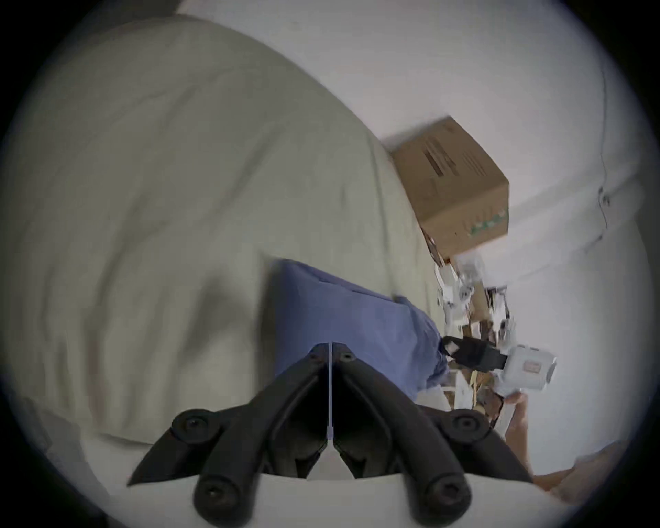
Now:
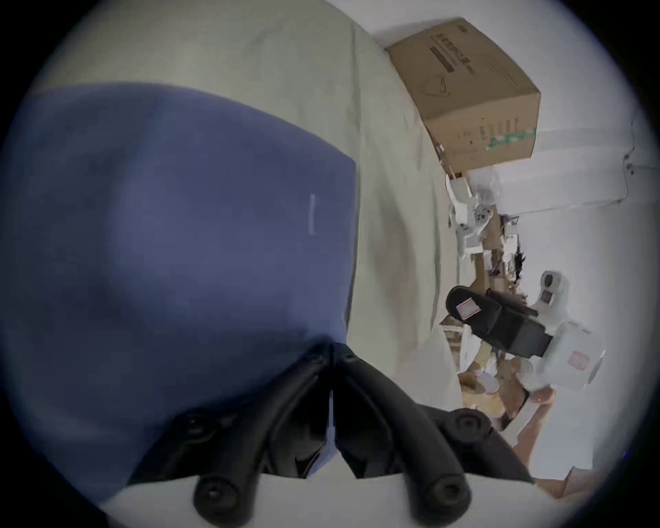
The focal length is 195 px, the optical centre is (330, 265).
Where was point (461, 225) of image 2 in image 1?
[448, 303]
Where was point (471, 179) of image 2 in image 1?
[458, 262]
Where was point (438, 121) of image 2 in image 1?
[430, 220]
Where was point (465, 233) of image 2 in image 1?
[451, 309]
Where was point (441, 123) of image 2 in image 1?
[432, 222]
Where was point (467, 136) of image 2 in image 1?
[452, 230]
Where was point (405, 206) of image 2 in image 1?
[408, 293]
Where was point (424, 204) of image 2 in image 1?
[418, 291]
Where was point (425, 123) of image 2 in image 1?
[420, 224]
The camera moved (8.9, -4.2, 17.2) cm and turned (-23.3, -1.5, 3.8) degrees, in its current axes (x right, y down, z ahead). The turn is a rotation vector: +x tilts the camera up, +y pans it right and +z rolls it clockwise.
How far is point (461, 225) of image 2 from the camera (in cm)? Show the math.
Same point in image 1: (448, 303)
Lens distortion: too large to triangulate
Depth ≈ 52.4 cm
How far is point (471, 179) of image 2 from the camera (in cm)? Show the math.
Same point in image 1: (458, 262)
Lens distortion: too large to triangulate
Depth ≈ 93.4 cm
